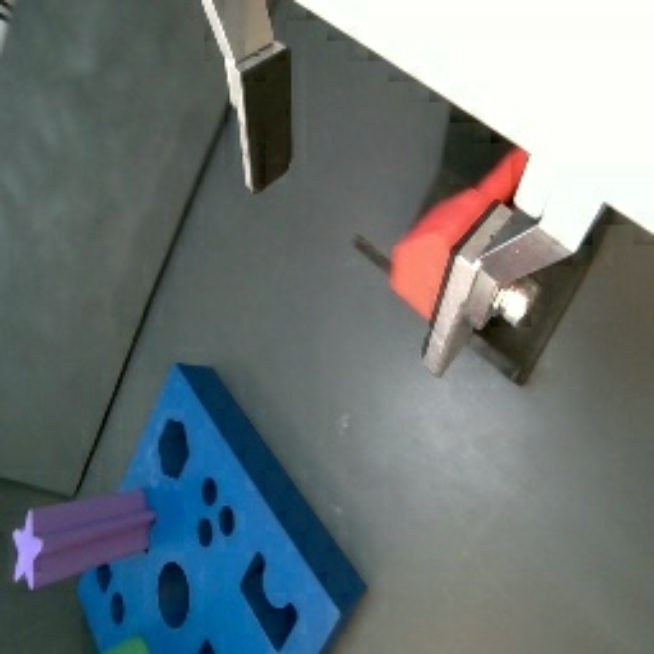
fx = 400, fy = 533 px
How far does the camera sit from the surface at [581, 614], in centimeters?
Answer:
25.1 cm
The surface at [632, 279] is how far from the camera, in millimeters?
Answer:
254 mm
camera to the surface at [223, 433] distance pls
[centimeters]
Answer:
35.4 cm
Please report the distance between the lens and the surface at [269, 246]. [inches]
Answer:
16.0 in
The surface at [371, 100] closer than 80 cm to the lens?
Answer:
Yes
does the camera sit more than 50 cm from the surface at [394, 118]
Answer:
No
